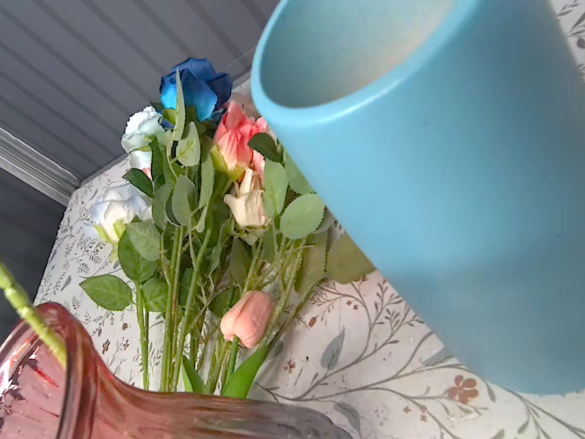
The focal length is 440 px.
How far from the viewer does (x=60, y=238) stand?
0.784m

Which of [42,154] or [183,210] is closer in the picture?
[183,210]

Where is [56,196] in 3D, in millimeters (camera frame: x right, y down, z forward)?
(-512, -47, 882)

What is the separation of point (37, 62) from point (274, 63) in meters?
0.653

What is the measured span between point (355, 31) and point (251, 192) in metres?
0.239

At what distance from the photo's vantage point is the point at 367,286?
34.6 cm

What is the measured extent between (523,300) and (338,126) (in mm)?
106

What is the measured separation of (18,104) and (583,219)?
83.1cm

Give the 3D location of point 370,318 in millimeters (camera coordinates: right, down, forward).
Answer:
(53, 68, 331)

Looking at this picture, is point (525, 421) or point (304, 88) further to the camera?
point (525, 421)

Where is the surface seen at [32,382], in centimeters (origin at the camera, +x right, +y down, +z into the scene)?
(-11.3, 6.6, 16.9)

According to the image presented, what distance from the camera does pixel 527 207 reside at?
14.4 cm

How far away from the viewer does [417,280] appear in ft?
0.564

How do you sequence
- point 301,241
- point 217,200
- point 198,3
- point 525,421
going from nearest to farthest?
point 525,421 < point 301,241 < point 217,200 < point 198,3

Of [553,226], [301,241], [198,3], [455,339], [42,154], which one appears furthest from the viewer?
[42,154]

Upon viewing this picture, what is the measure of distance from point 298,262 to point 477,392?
15.0 cm

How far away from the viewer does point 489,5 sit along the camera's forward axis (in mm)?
110

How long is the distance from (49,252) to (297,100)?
86.7cm

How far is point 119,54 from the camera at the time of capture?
2.035 ft

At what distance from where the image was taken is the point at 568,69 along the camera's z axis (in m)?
0.138

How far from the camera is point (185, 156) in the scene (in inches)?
15.18

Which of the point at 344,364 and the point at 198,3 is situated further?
the point at 198,3

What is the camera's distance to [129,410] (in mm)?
155
